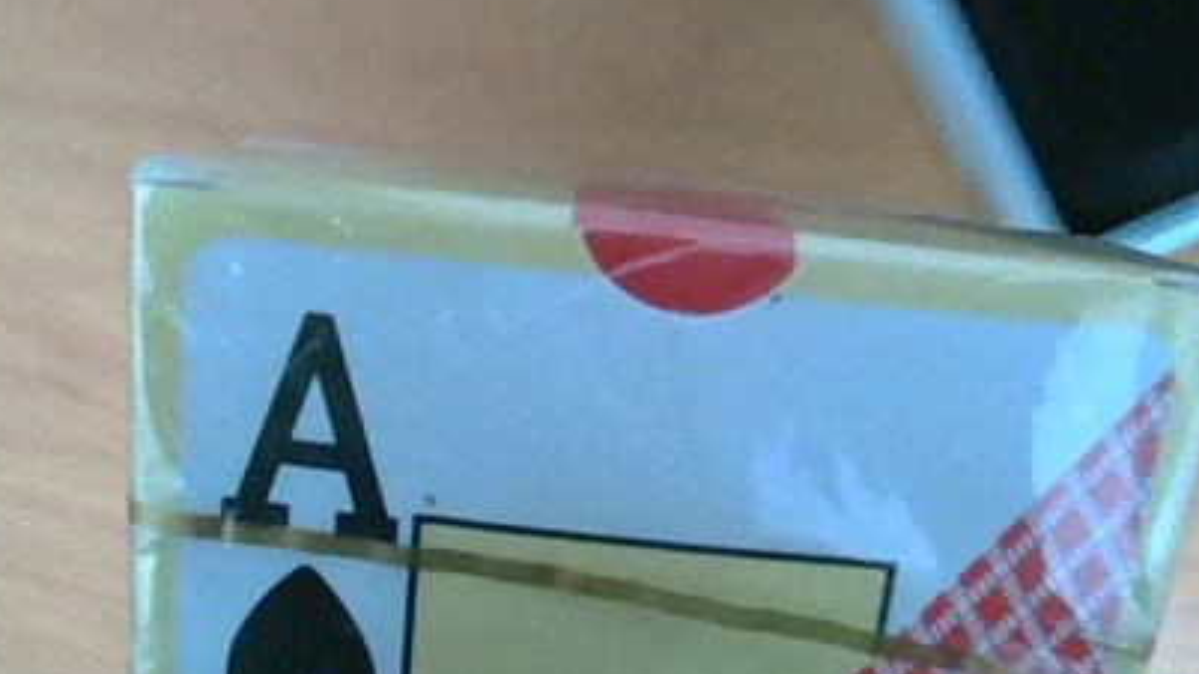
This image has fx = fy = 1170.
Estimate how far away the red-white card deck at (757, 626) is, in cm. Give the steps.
Real span ≈ 6.2 cm
Edges: (132, 626), (1158, 626)
Span in pixels = 1158 - 132 = 1026 px
Depth = focal length · real span / span in pixels = 1170 · 6.2 / 1026 = 7.1 cm
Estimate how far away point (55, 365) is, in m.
0.21
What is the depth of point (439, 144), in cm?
19.7
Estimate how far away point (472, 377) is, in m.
0.07
